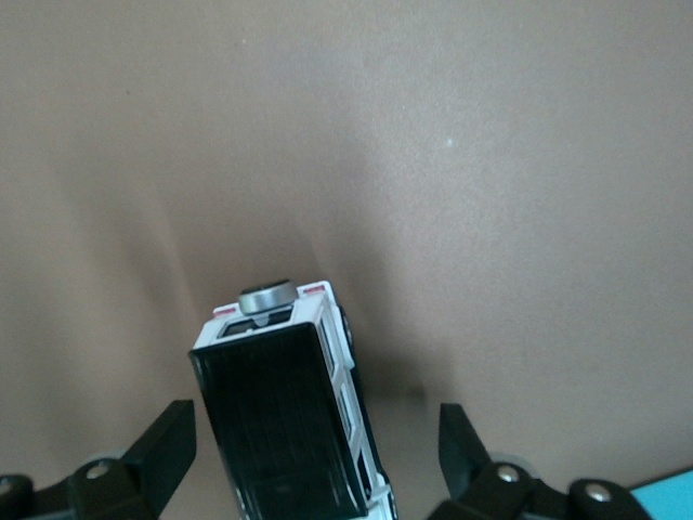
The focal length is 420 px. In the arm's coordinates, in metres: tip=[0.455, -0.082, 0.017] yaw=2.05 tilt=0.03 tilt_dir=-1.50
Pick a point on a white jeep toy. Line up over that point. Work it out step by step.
White jeep toy: at (289, 403)
Going straight down, the gripper lands at: (321, 414)
Error right in the image ≈ -0.006 m
Error up in the image ≈ 0.020 m
Image right, in the arm's axes = (cos(yaw), sin(yaw)) = (cos(2.05), sin(2.05)) = (-0.461, 0.887)
Image up, in the arm's axes = (-sin(yaw), cos(yaw)) = (-0.887, -0.461)
Move = error right * image right + error up * image up = -0.006 * (-0.461, 0.887) + 0.020 * (-0.887, -0.461) = (-0.015, -0.015) m
Goal = tip + move = (0.455, -0.082) + (-0.015, -0.015) = (0.440, -0.097) m
Distance to move = sqrt((-0.015)^2 + (-0.015)^2) = 0.021 m
Lined up to begin with (within 0.02 m)? 0.021 >= 0.02, so no
